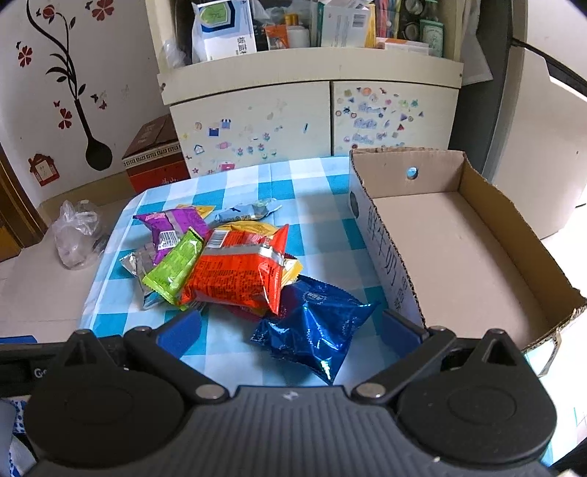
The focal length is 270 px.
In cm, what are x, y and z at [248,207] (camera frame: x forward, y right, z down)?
(32.9, -5.2, -4.8)

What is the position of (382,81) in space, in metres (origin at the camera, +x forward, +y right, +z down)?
(0.382, 0.154, -0.279)

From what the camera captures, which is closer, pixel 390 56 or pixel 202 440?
pixel 202 440

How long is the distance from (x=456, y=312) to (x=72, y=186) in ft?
4.358

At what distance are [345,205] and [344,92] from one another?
0.197m

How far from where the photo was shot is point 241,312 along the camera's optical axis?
265 mm

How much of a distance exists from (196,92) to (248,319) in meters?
0.345

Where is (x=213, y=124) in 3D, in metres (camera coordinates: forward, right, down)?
(0.407, -0.127, -0.202)

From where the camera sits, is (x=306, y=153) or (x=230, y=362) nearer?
(x=230, y=362)

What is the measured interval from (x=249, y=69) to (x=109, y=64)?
688 mm

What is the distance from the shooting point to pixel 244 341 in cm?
24.9

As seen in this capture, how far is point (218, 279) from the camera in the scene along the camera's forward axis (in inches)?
8.96

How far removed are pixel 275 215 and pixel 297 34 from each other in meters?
0.298

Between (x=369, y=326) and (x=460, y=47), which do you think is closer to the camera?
(x=369, y=326)

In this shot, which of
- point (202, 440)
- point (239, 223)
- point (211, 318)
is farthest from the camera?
point (239, 223)

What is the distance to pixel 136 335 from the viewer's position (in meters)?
0.080

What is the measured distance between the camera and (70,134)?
2.393 feet

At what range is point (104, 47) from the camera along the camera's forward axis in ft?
1.811

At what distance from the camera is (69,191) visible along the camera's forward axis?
0.888m

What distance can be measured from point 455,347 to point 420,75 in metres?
0.481

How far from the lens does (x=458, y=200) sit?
35.2cm

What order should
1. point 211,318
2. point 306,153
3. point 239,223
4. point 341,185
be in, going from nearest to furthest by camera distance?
point 211,318, point 239,223, point 341,185, point 306,153

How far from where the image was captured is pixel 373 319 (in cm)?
25.3
